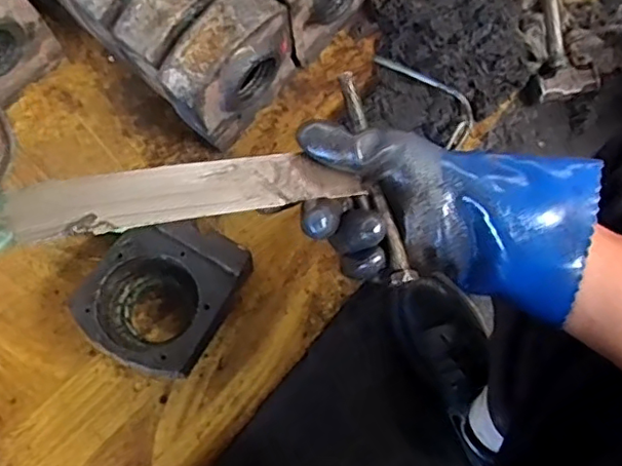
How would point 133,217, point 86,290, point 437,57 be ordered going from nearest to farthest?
point 133,217 < point 86,290 < point 437,57

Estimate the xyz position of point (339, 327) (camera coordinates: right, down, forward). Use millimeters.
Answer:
(38, 125, 790)

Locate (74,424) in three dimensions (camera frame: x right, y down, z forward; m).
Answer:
(-0.292, 0.237, 0.765)

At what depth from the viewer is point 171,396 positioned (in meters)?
0.769

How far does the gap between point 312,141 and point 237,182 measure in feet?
0.172

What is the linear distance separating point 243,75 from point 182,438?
0.452 metres

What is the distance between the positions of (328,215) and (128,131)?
1.942ft

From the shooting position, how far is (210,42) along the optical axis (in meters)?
0.681

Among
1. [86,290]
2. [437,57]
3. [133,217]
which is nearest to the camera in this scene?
[133,217]

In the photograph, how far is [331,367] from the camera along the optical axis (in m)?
0.779

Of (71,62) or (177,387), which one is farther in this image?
(71,62)

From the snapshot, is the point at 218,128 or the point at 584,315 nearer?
the point at 584,315

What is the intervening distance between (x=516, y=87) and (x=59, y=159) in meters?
0.654

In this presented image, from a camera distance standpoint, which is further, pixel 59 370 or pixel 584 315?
pixel 59 370

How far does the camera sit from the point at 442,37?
81.5 centimetres

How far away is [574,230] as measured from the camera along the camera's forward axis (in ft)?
1.141

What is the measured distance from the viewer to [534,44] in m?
0.843

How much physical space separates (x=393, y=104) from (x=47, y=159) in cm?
48.2

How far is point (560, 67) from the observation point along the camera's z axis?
2.752 feet

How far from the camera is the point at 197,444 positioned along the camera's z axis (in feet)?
2.483

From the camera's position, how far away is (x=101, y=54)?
2.880 feet

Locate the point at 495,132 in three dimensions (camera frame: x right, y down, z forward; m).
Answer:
(0.269, -0.146, 0.852)

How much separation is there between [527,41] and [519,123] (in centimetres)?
11.9
